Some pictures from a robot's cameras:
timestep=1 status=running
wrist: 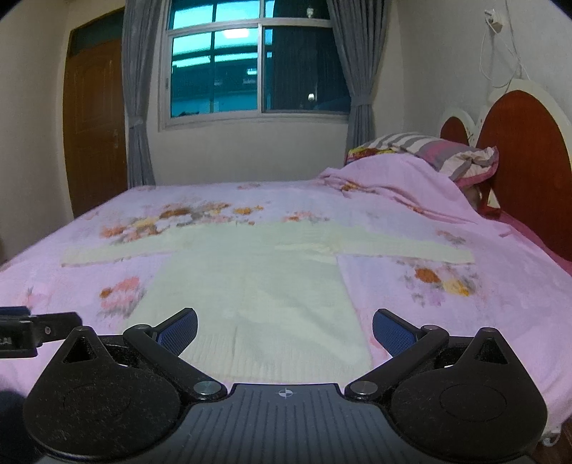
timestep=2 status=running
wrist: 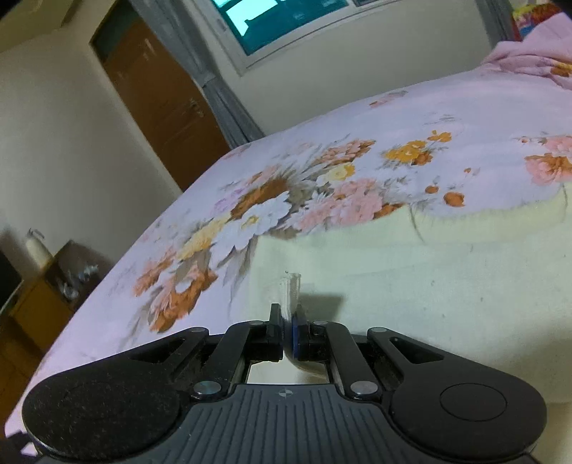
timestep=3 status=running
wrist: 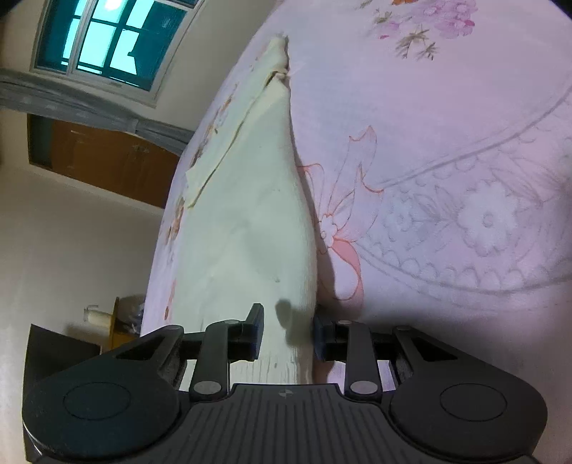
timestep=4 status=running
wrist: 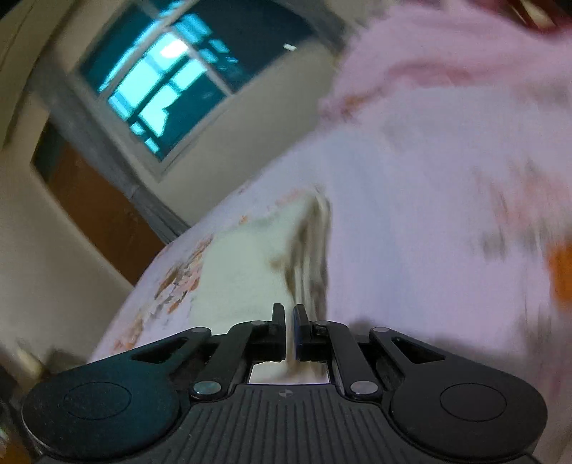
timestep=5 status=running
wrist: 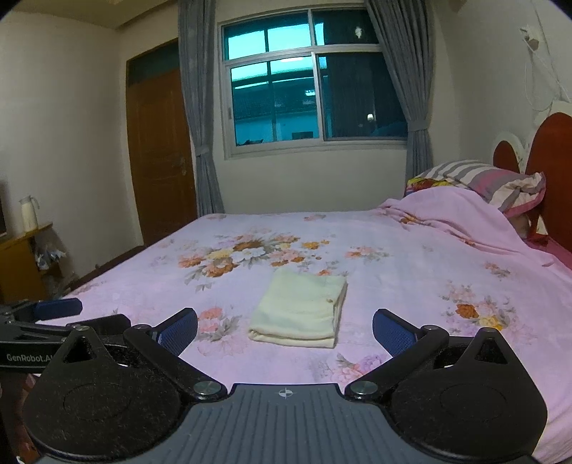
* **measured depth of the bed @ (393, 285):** 2 feet.
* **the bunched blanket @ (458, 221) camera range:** 3 feet.
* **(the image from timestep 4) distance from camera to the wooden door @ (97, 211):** 7 feet.
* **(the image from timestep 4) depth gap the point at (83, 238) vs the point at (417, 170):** 6 feet.
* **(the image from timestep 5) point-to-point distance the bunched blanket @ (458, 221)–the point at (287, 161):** 5 feet.
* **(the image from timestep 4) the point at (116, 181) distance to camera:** 6 feet.
